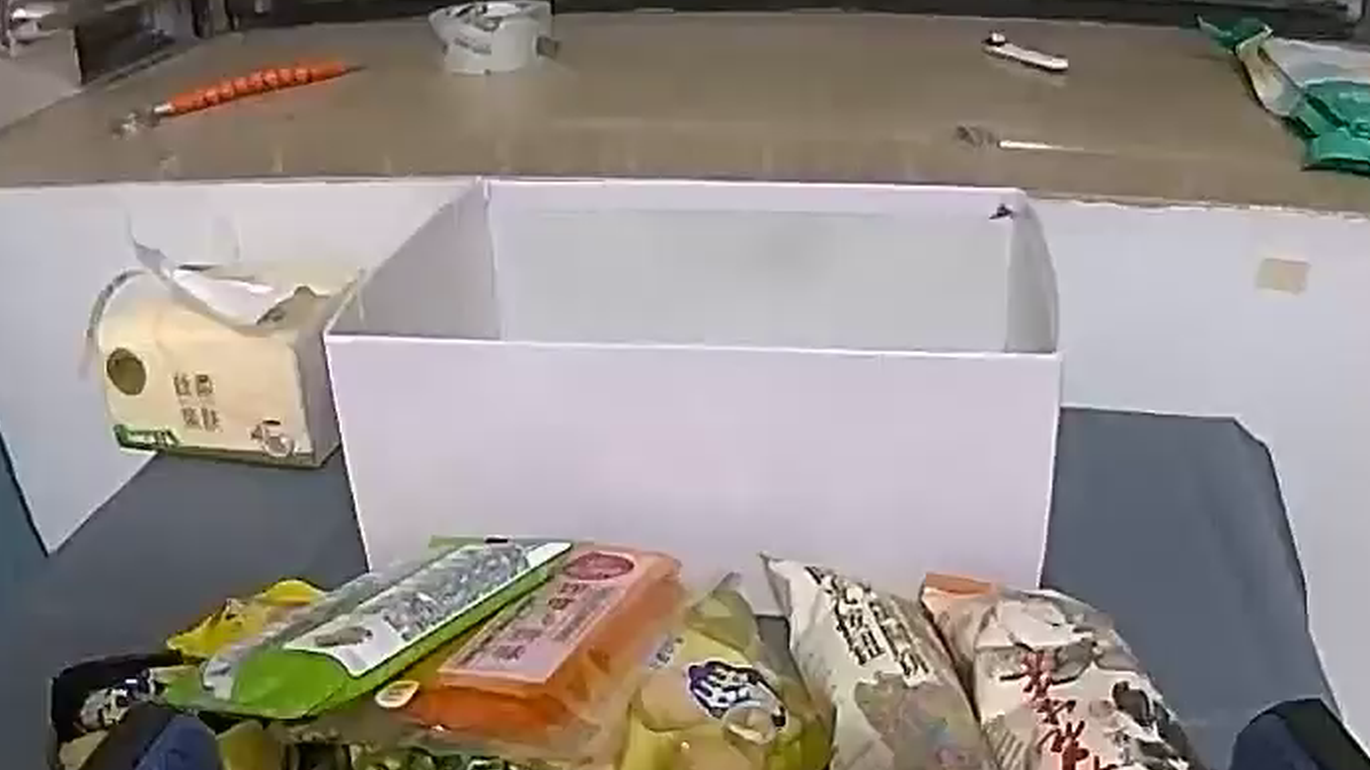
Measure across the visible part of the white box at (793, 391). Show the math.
True size: about 28.1 cm
Opposite edges: (331, 381), (1059, 397)
Size in pixels = sqrt((1059 - 331)^2 + (397 - 381)^2) = 728 px
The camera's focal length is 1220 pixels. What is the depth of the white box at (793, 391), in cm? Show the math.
Depth = focal length * true size / size in pixels = 1220 * 28.1 / 728 = 47.1 cm
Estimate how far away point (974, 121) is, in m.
0.738
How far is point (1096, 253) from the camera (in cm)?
61.2
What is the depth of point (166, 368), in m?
0.592
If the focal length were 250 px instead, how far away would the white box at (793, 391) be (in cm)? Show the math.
Depth = focal length * true size / size in pixels = 250 * 28.1 / 728 = 9.6 cm
